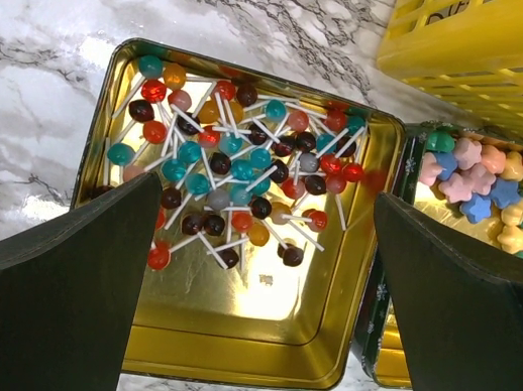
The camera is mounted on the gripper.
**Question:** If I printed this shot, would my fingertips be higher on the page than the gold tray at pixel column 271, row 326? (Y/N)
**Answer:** Y

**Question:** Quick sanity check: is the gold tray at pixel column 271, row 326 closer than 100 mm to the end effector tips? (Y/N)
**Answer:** N

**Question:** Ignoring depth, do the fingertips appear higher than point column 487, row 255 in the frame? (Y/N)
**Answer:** Y

